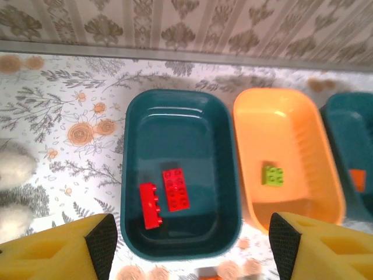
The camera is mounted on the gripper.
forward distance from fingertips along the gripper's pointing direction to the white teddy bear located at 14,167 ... 190 mm
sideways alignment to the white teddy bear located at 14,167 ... left: 241 mm
